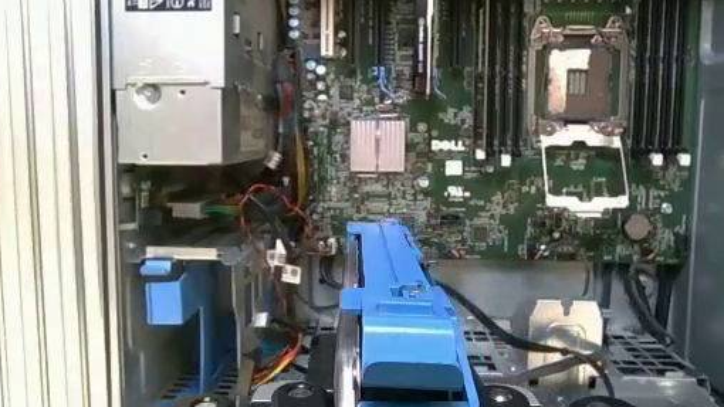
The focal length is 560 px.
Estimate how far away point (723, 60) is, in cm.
41.4
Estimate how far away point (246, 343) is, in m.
0.359
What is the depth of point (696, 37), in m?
0.439
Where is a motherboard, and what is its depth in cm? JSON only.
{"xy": [494, 41], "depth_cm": 44.6}
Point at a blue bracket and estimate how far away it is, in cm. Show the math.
Pixel: (419, 396)
Opposite edges: (362, 366), (465, 357)
Apparent size = sqrt((465 - 362)^2 + (366 - 357)^2) = 103 px
True size: about 1.9 cm
Depth = focal length * true size / apparent size = 560 * 1.9 / 103 = 10.3 cm
